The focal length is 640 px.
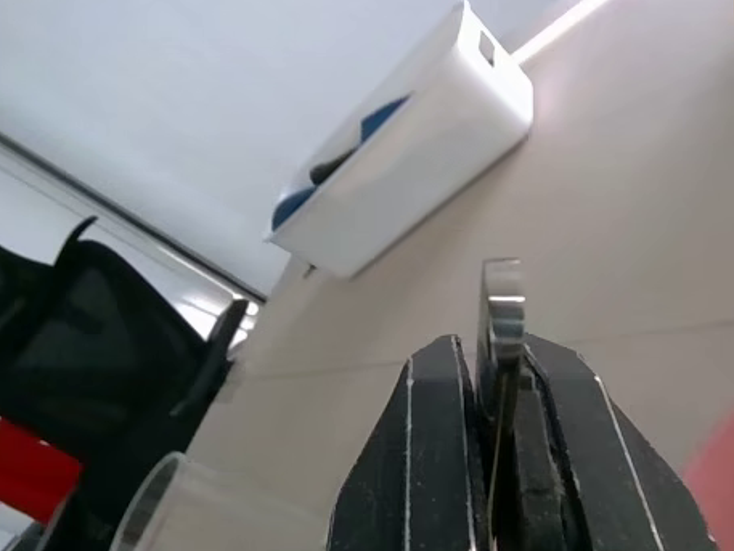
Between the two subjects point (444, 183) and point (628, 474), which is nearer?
point (628, 474)

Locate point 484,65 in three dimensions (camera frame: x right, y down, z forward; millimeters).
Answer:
(85, -151, 458)

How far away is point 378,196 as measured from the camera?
52.2 cm

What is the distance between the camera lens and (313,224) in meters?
0.550

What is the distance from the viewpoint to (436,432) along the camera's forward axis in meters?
0.068

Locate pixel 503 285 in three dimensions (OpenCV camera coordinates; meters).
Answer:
(0.016, 0.001, 0.071)

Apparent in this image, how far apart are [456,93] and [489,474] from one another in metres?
0.416

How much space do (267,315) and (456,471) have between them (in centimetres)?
70.7

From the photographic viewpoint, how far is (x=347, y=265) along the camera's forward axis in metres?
0.588

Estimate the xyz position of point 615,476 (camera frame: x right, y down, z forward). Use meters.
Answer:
(0.025, 0.020, 0.060)

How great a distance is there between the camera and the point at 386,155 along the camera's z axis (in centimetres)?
49.0

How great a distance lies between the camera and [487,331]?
0.227 ft

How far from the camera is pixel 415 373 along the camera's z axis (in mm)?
79

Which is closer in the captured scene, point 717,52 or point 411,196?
point 717,52

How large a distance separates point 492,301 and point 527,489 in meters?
0.020

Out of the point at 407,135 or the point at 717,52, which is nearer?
the point at 717,52

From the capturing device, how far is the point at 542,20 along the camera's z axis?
60.5cm

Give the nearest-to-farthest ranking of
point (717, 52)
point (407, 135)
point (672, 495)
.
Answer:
point (672, 495) < point (717, 52) < point (407, 135)

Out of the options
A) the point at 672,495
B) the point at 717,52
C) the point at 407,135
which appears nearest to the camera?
the point at 672,495

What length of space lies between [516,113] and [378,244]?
167 millimetres

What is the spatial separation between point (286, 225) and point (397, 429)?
1.625 ft

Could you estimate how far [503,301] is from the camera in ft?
0.222

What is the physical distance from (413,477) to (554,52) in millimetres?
538
